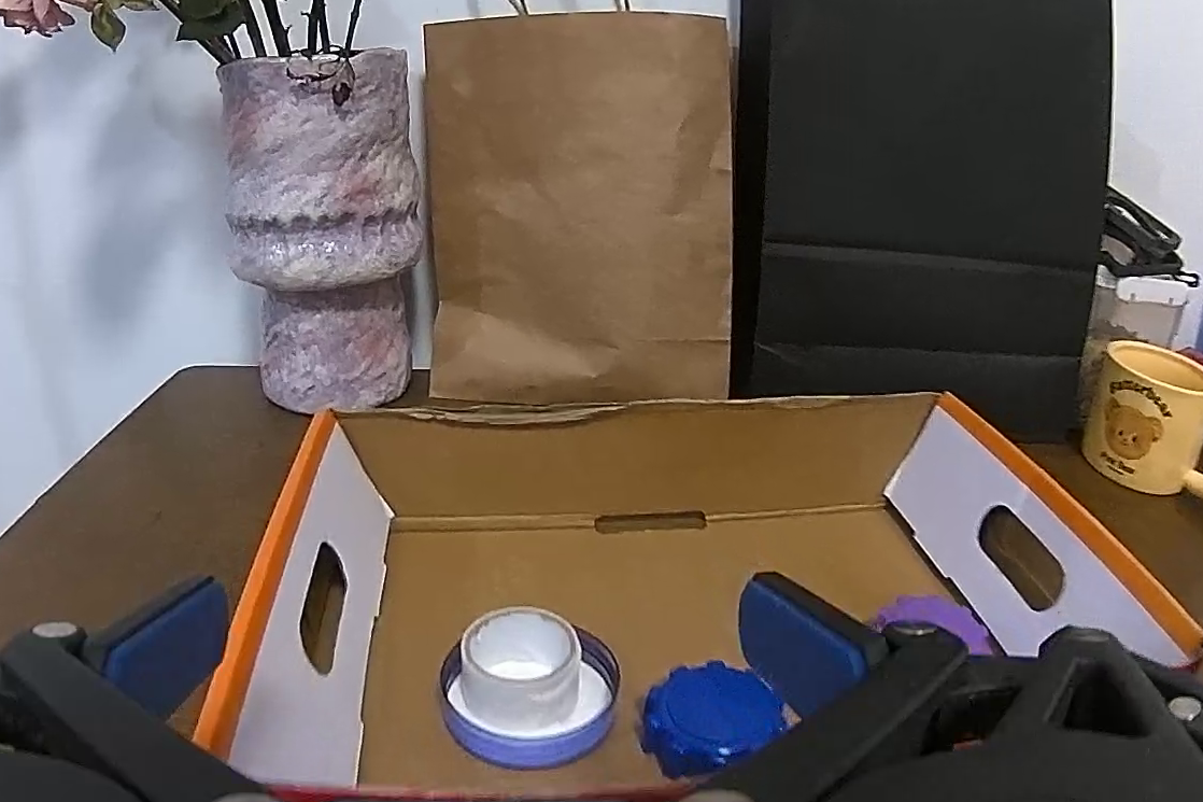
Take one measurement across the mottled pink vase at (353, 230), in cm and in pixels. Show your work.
Real size ≈ 12.7 cm
Edge pixels: (232, 239), (422, 225)
Size in pixels = √((422 - 232)² + (239 - 225)²) = 191 px
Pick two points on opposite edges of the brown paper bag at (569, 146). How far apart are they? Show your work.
Real size ≈ 20.8 cm
Edge pixels: (428, 149), (730, 144)
Size in pixels = √((730 - 428)² + (149 - 144)²) = 302 px
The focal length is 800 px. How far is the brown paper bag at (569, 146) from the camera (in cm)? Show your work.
Distance = focal length × real size / size in pixels = 800 × 20.8 / 302 = 55.1 cm
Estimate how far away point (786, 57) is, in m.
0.429
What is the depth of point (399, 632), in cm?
34.0
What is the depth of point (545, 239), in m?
0.532
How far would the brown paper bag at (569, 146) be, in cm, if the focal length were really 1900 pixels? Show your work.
Distance = focal length × real size / size in pixels = 1900 × 20.8 / 302 = 130.9 cm
